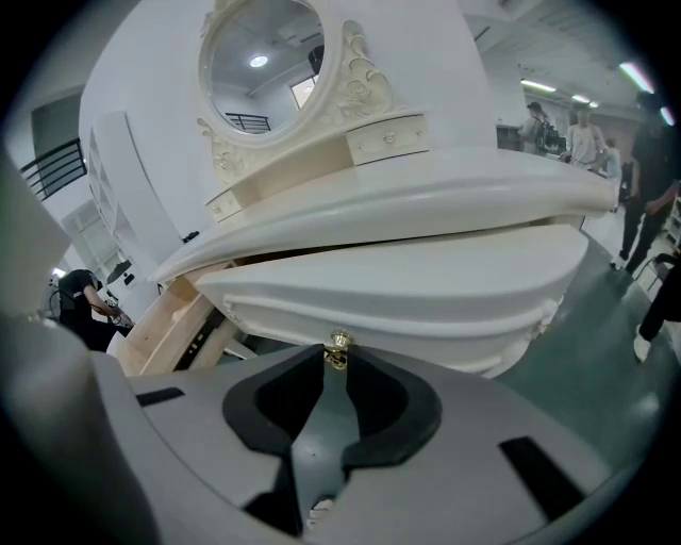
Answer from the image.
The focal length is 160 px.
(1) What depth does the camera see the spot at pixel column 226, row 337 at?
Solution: 222 mm.
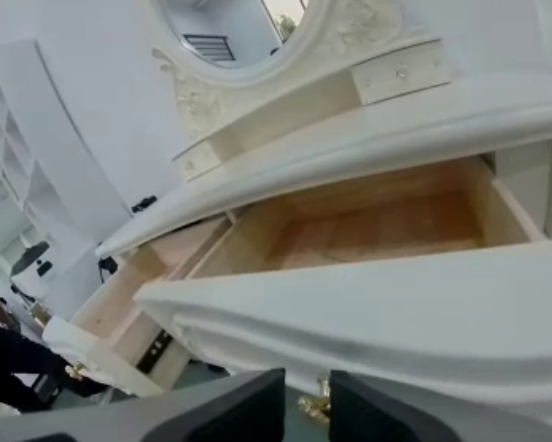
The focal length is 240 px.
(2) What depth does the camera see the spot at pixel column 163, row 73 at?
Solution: 714 mm.
